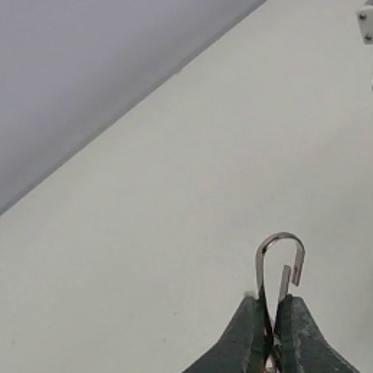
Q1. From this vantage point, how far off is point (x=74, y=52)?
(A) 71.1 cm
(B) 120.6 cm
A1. (A) 71.1 cm

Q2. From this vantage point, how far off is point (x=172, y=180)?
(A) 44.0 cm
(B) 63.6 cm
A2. (B) 63.6 cm

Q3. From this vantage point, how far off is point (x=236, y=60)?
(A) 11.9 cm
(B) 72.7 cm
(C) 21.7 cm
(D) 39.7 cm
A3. (B) 72.7 cm

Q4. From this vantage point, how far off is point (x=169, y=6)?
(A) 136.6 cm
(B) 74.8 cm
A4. (B) 74.8 cm

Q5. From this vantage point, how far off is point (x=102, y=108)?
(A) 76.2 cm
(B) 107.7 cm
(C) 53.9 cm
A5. (A) 76.2 cm

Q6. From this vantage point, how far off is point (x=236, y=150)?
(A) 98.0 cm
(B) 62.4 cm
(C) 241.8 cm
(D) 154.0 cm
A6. (B) 62.4 cm

